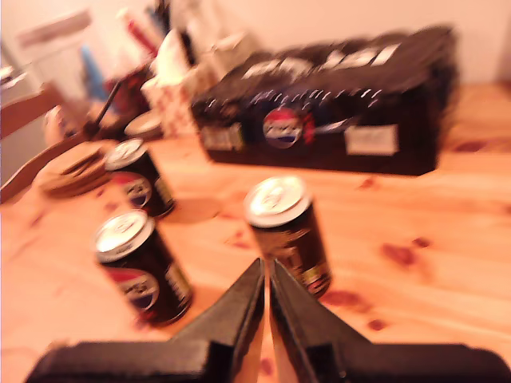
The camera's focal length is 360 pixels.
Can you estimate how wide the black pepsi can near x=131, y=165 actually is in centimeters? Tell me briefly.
Best guess: 5.5cm.
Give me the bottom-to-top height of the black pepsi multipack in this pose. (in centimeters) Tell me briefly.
It stands 12.0cm high.
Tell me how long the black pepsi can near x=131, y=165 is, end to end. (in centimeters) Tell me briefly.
Maybe 11.9cm.
